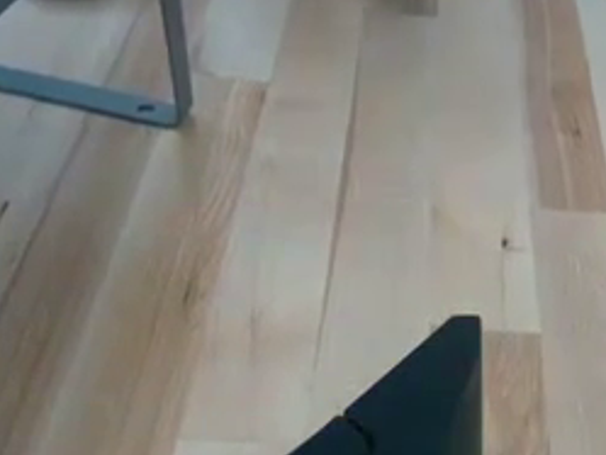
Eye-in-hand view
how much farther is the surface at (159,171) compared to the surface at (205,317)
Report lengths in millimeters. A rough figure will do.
54 mm
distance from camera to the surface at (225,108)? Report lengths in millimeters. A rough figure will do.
412 mm
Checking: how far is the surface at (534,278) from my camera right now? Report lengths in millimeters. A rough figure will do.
337 mm
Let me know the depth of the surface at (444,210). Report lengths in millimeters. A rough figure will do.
364 mm
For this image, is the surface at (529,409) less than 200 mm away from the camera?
no
